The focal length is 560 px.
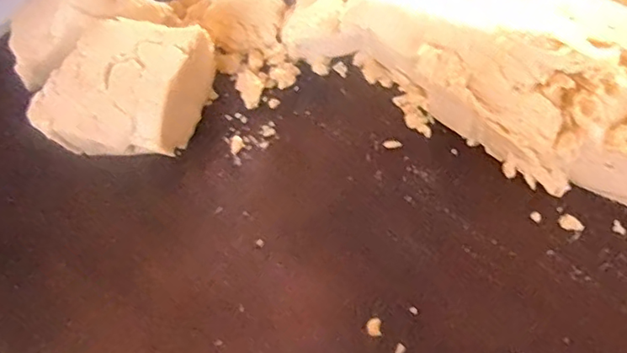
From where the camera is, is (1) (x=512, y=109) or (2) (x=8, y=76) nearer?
(1) (x=512, y=109)

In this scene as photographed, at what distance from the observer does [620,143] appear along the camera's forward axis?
0.611 meters

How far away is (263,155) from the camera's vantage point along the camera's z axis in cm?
82.0

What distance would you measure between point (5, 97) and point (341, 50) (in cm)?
50.3

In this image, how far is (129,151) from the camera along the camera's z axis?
2.565 ft

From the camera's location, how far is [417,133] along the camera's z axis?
0.790 m

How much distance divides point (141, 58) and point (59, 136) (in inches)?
6.07

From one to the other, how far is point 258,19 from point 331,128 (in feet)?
0.712

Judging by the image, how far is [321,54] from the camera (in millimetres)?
868

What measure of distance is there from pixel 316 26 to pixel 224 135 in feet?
0.708

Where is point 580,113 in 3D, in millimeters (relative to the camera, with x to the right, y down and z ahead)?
(308, -73, 637)

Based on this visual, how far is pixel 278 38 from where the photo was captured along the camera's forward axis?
0.884 m

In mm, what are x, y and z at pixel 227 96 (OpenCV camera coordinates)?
(-133, -125, 868)

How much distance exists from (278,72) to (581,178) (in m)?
0.461

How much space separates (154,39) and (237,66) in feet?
0.451

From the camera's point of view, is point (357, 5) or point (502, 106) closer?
point (502, 106)

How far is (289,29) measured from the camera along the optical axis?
85.5 cm

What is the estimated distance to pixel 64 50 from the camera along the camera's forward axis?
0.813 metres

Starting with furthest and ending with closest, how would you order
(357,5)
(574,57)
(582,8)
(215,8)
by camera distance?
(215,8), (357,5), (582,8), (574,57)

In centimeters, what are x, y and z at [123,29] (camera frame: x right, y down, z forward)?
(-27.9, -21.5, 81.7)

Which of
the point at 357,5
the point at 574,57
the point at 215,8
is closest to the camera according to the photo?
the point at 574,57

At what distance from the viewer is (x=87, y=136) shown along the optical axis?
771 mm

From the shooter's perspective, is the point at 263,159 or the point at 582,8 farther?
the point at 263,159
